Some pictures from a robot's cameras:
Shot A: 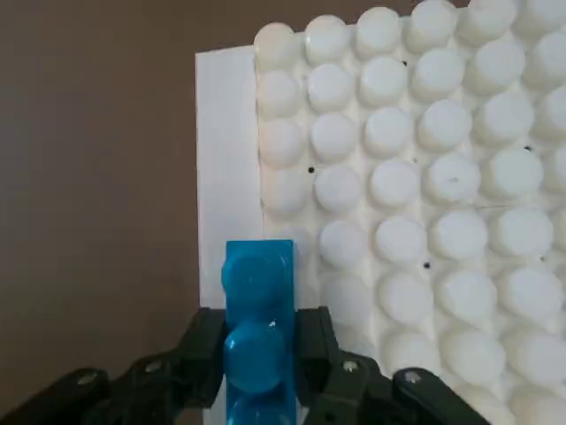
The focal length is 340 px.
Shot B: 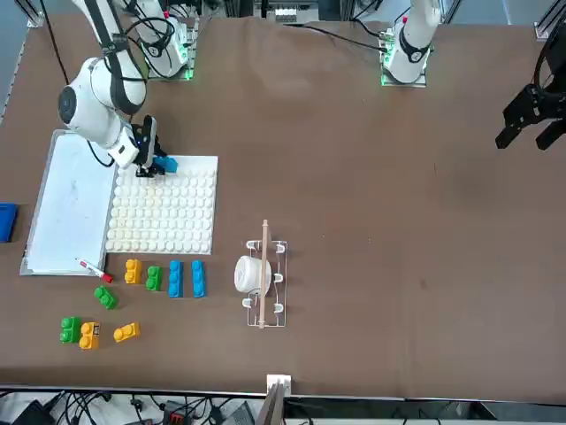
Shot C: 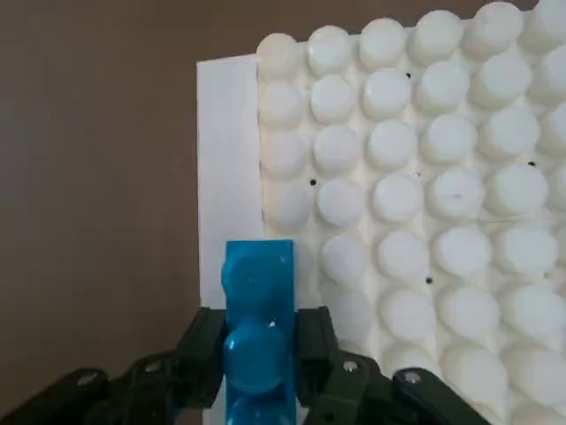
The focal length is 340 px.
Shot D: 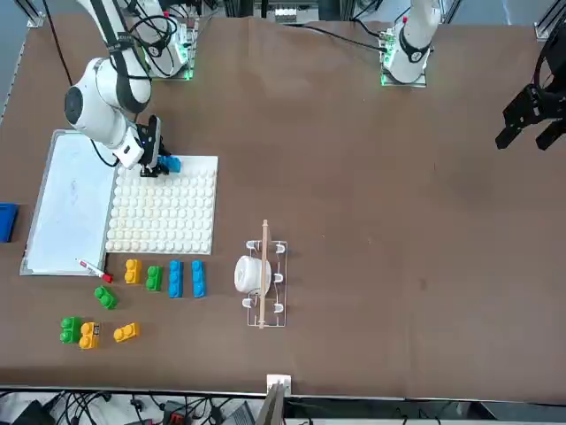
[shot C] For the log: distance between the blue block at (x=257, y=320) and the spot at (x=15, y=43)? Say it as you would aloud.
Thirty-one centimetres.
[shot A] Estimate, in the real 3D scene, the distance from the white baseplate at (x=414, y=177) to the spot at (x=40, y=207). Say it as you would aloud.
Twenty-seven centimetres.
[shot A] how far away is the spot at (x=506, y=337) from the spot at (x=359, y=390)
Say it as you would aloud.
Thirteen centimetres.
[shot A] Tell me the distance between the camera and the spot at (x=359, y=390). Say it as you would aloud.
Nine centimetres.
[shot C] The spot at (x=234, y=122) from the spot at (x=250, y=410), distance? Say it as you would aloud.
Seventeen centimetres.
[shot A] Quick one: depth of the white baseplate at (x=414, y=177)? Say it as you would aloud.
Nineteen centimetres.
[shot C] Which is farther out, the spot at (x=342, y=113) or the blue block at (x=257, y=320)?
The spot at (x=342, y=113).
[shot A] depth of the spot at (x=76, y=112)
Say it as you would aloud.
Twenty-six centimetres.
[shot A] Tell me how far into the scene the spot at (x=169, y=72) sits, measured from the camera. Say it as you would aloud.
Twenty-five centimetres.
